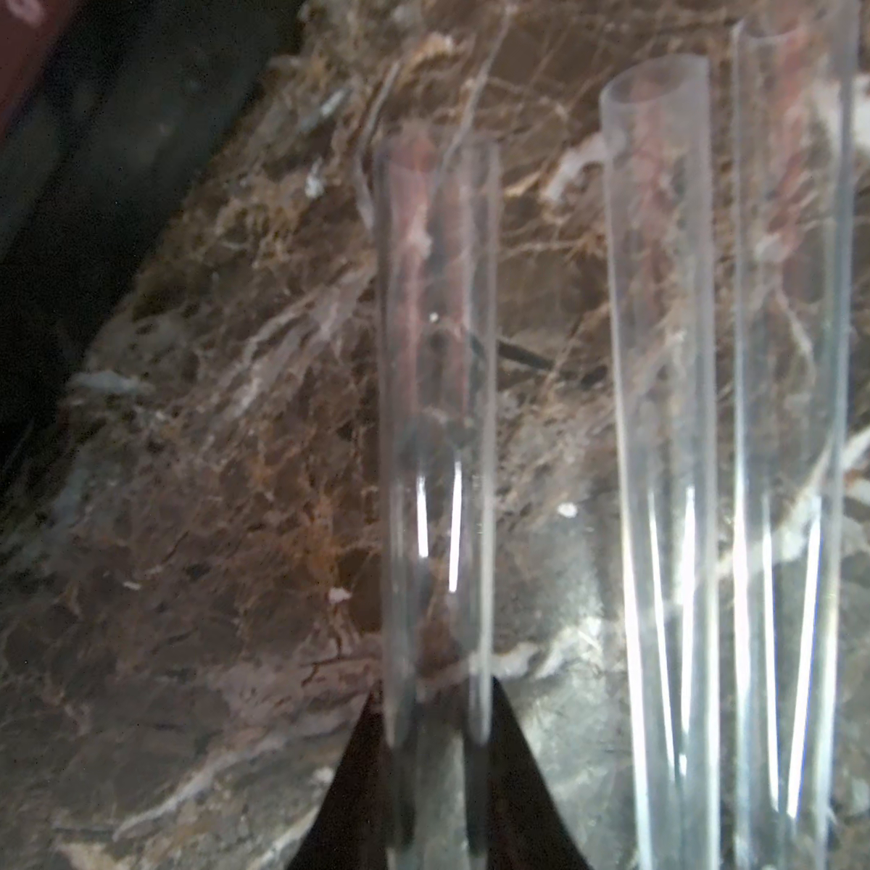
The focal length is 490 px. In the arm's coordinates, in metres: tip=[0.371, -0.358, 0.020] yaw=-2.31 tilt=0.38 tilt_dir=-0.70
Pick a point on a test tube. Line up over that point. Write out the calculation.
Test tube: pixel (655, 104)
Spot straight below the gripper: (428, 692)
Error right in the image ≈ 0.039 m
Error up in the image ≈ 0.102 m
Image right, in the arm's axes = (cos(yaw), sin(yaw)) = (cos(-2.31), sin(-2.31)) = (-0.674, -0.739)
Image up, in the arm's axes = (-sin(yaw), cos(yaw)) = (0.739, -0.674)
Move = error right × image right + error up × image up = 0.039 × (-0.674, -0.739) + 0.102 × (0.739, -0.674) = (0.049, -0.098) m
Target = tip + move = (0.371, -0.358) + (0.049, -0.098) = (0.420, -0.456) m
Distance to move = √(0.049² + (-0.098)²) = 0.110 m
Already lined up (within 0.02 m)? 0.110 ≥ 0.02, so no
